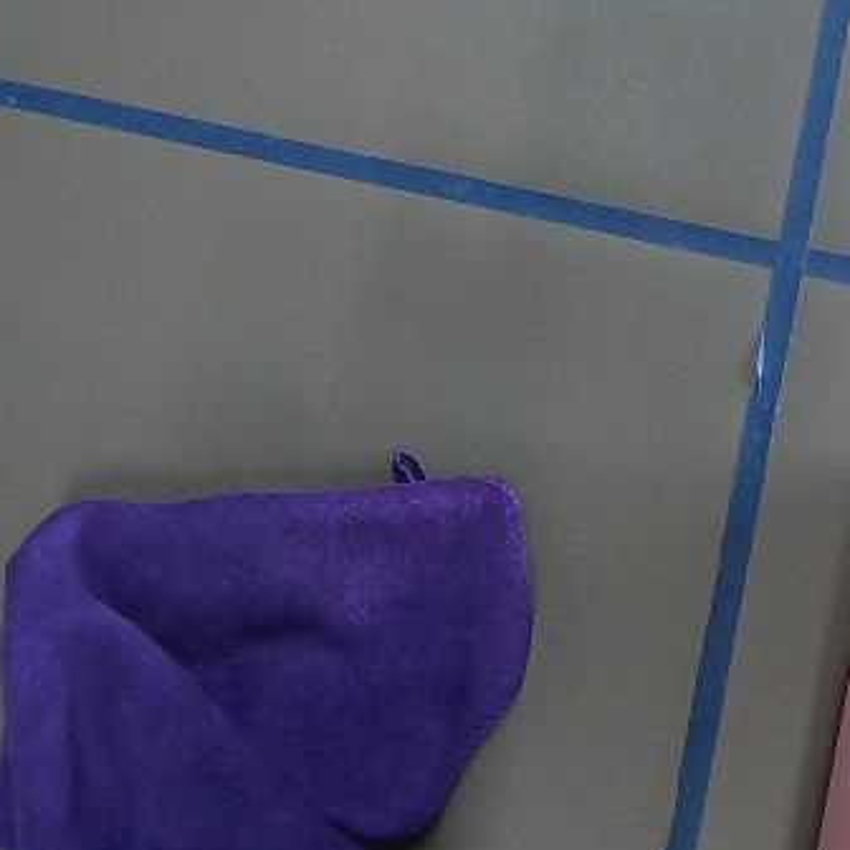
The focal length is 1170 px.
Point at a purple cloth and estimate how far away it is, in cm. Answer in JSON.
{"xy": [259, 686], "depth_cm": 37.8}
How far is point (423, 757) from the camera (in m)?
0.374
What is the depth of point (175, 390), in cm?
41.2
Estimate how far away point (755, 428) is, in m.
0.403
